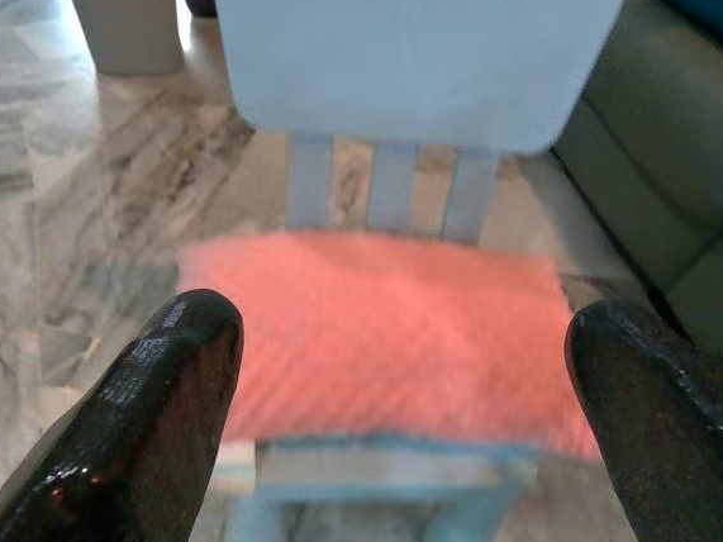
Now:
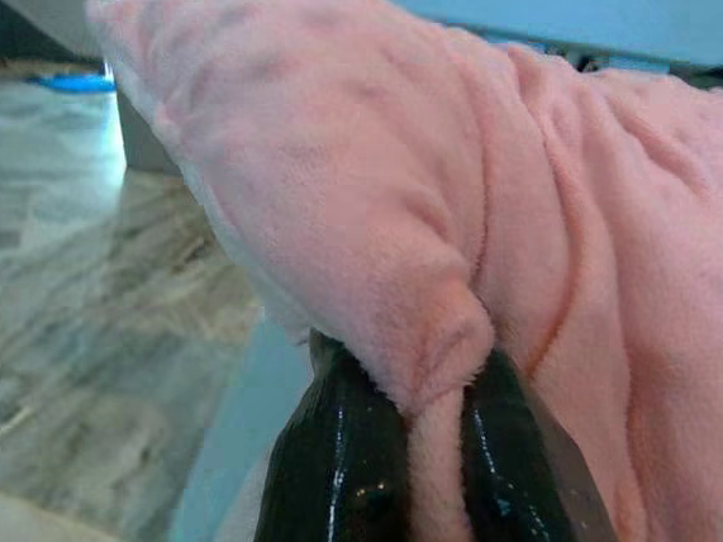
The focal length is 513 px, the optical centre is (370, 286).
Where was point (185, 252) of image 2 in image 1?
[175, 178]
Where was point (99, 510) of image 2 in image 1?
hidden
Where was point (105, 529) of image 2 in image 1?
hidden
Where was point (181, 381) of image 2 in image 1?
hidden
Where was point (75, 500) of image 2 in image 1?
hidden
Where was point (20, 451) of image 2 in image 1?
[103, 372]
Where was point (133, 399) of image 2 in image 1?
hidden
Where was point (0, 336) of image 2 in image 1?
[53, 279]
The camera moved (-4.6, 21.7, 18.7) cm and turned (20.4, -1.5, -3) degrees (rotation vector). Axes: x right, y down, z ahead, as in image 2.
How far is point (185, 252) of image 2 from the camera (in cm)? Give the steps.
In image 1: (175, 178)
Lens distortion: small
With the camera's turn undone = (175, 178) rotated by (-20.4, 1.5, 3) degrees = (194, 353)
Shift in y = 353 - 252 = 101 px
Pixels from centre = 353 - 286 = 67 px
Depth = (focal length * move down - pixels from centre * move ahead) / shift = (513 * 21.7 - 67 * 18.7) / 101 = (11132.1 - 1252.9) / 101 = 9879.2 / 101 = 97.8 cm
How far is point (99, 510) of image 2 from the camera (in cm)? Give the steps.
In image 1: hidden, so can't triangulate
Estimated depth ≈ 49.8 cm
